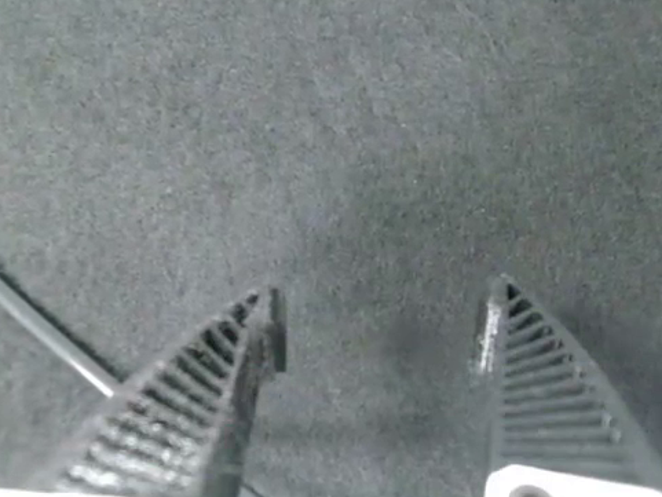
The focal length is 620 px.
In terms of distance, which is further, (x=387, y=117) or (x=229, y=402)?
(x=387, y=117)

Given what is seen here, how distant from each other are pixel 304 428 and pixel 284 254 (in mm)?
42

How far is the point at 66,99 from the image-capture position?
16.4 centimetres

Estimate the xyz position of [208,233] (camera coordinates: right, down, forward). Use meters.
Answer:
(-0.031, -0.004, 0.158)

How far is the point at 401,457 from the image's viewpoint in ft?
0.494

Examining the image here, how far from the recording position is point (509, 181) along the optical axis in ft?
0.503

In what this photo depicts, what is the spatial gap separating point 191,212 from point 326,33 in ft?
0.189

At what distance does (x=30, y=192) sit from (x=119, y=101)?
0.032 m

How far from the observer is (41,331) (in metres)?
0.159

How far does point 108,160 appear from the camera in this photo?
0.161 m

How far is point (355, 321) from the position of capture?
0.504ft

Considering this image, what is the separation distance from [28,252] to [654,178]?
0.157 meters

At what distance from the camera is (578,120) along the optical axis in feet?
0.501

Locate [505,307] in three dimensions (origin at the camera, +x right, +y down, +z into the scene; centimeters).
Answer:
(3.3, 1.1, 11.8)

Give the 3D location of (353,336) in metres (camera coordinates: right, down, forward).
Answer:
(0.005, 0.021, 0.153)

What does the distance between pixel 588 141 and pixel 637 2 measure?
0.124 feet

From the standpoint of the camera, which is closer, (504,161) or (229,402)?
(229,402)

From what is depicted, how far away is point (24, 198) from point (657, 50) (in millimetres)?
164

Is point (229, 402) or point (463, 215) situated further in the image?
point (463, 215)

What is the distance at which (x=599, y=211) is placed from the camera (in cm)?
15.1

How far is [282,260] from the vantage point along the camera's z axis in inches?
6.14
